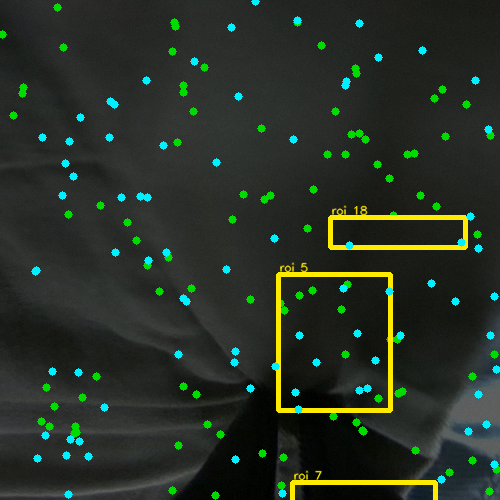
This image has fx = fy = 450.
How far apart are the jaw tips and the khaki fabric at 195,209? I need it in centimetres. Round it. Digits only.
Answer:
5
